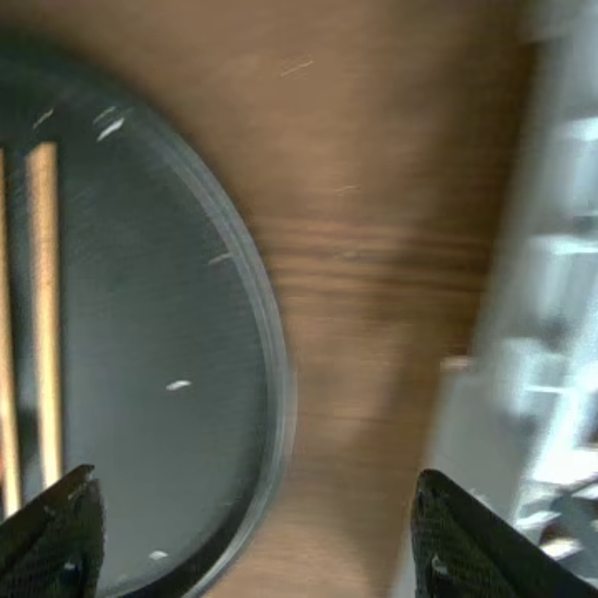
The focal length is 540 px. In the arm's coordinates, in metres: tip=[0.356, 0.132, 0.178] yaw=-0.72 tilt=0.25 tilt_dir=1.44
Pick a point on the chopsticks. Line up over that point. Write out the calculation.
Chopsticks: pixel (47, 316)
Spot straight below the gripper: (303, 287)
Gap right in the picture ≈ -0.140 m
Gap up in the picture ≈ -0.021 m
Picture right, in the arm's axes = (cos(yaw), sin(yaw)) = (cos(-0.72), sin(-0.72)) = (0.752, -0.659)
Picture up, in the arm's axes = (-sin(yaw), cos(yaw)) = (0.659, 0.752)
Move = gap right × picture right + gap up × picture up = -0.140 × (0.752, -0.659) + (-0.021) × (0.659, 0.752) = (-0.119, 0.076) m
Goal = tip + move = (0.356, 0.132) + (-0.119, 0.076) = (0.237, 0.208) m
Distance to move = √((-0.119)² + 0.076²) = 0.141 m
Lined up to begin with (within 0.02 m)? 0.141 ≥ 0.02, so no
